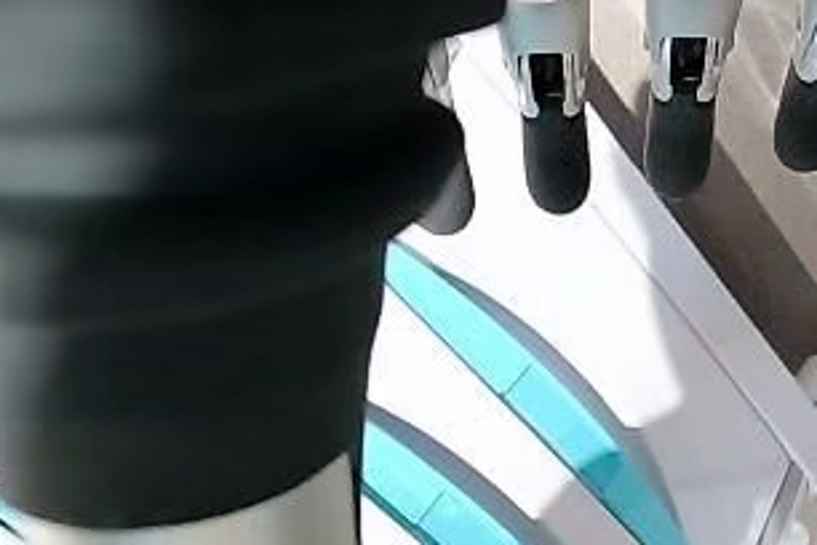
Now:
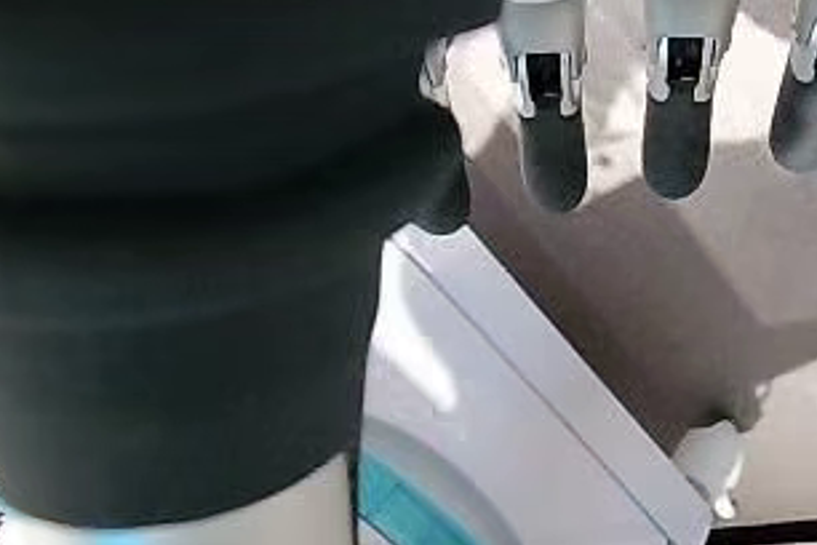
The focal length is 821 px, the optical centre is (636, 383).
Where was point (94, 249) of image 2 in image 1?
on the gripper
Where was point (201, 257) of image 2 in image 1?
on the gripper
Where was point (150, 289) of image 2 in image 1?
on the gripper
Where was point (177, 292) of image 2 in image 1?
on the gripper
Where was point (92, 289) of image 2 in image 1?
on the gripper
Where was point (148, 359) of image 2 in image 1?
on the gripper
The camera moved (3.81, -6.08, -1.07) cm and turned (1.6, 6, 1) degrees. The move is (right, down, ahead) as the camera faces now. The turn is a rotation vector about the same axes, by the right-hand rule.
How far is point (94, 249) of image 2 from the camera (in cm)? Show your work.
Match in image 1: it moves with the camera, so can't triangulate
Depth by eye: about 4.7 cm
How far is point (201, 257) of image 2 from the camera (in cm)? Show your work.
Match in image 1: it moves with the camera, so can't triangulate
Depth by eye: about 4.9 cm
